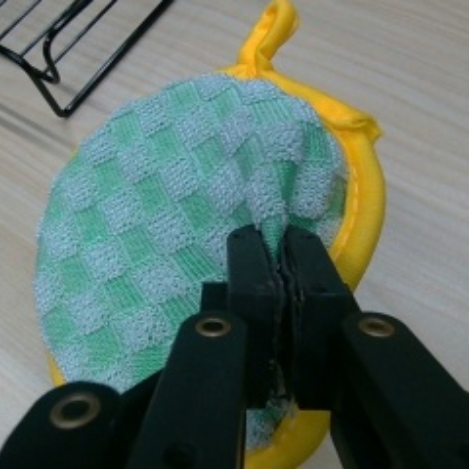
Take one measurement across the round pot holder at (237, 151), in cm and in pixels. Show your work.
Physical size ≈ 13.4 cm
Edge pixels: (43, 333), (360, 112)
Apparent size = √((360 - 43)² + (333 - 112)²) = 386 px
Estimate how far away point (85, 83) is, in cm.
24.9
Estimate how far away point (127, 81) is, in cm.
24.7
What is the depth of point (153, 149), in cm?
14.4
